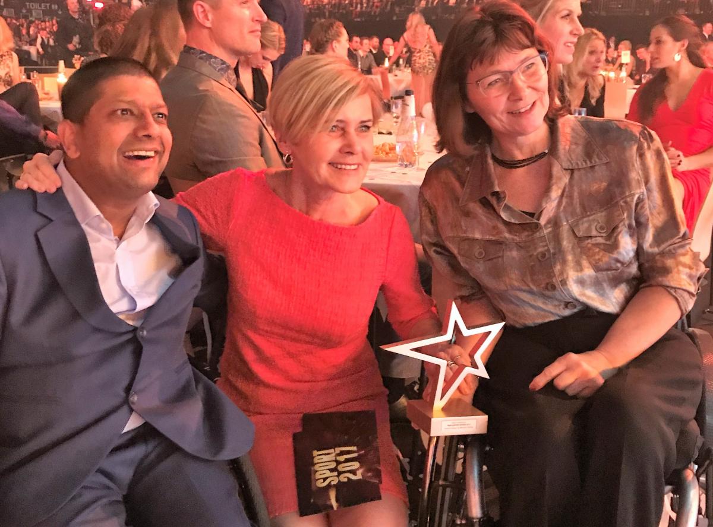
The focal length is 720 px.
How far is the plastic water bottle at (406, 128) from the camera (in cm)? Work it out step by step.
Opposite edges: (407, 89), (406, 167)
True size ≈ 36.1 cm
Apparent size = √((407 − 406)² + (167 − 89)²) = 78 px
Depth = focal length × true size ÷ apparent size = 720 × 36.1 ÷ 78 = 333.2 cm
